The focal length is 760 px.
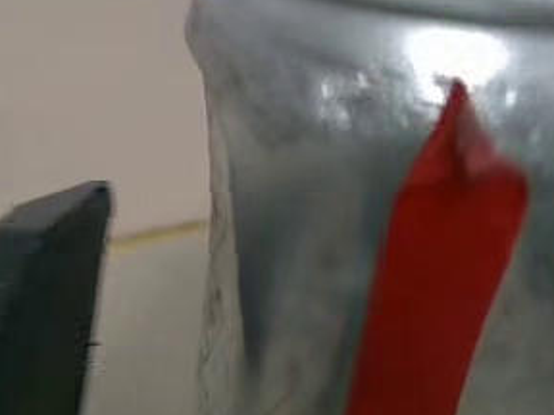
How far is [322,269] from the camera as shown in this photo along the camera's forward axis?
6.2 centimetres

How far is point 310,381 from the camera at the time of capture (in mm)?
68

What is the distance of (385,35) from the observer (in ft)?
0.18

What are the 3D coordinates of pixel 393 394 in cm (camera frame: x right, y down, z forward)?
(1.0, 1.6, 6.4)

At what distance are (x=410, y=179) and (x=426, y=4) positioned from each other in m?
0.01

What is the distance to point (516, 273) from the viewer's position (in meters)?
0.06

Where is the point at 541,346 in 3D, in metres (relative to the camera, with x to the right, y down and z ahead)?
(0.023, 0.012, 0.067)

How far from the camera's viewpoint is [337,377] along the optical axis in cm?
6.6

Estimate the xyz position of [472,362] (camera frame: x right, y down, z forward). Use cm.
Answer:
(1.6, 1.3, 6.5)

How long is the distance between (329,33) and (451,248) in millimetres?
19

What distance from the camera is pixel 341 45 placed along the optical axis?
0.185 ft

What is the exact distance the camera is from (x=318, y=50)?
57mm

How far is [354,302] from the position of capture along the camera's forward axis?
2.44 inches

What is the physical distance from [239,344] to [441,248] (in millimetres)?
22

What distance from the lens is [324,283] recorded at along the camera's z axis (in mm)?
62
